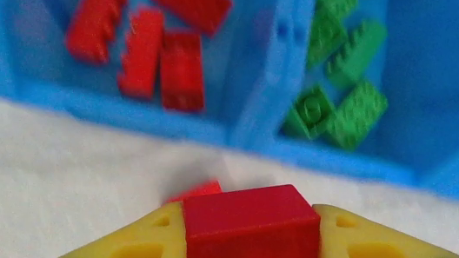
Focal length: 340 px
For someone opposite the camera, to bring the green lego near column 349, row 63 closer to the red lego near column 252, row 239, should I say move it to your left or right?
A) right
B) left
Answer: A) right
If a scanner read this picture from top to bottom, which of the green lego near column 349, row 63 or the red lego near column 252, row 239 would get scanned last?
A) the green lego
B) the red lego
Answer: B) the red lego
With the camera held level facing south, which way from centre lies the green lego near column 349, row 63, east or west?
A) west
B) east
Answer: A) west
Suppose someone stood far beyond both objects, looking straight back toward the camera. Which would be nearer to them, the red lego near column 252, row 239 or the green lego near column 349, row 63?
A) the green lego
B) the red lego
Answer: A) the green lego
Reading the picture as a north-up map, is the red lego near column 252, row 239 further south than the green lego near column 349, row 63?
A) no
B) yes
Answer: B) yes
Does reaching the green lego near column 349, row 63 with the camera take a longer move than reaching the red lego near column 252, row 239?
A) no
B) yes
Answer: B) yes
